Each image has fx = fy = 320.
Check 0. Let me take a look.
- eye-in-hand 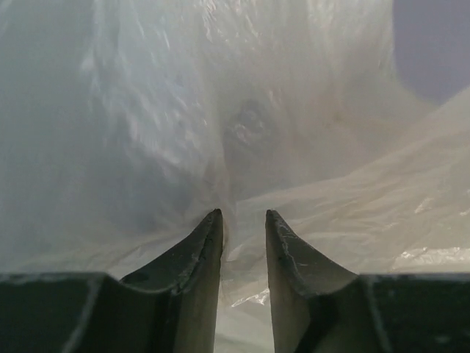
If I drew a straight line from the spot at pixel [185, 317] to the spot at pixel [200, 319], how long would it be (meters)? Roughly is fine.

0.02 m.

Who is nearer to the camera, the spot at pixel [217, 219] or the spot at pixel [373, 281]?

The spot at pixel [373, 281].

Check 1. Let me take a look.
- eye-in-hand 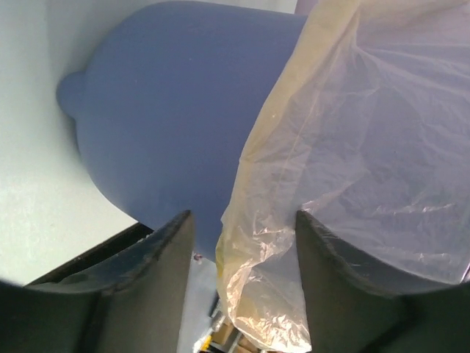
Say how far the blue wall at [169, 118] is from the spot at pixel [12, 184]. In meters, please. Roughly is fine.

0.13 m.

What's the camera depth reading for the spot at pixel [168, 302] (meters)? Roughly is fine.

0.10 m.

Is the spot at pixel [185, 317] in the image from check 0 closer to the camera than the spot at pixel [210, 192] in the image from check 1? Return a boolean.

True

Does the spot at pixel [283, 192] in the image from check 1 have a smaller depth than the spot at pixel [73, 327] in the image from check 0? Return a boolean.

False

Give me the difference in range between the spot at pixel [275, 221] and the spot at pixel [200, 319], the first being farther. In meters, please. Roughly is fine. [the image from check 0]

0.04 m.

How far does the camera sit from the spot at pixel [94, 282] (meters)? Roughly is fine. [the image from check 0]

0.03 m.

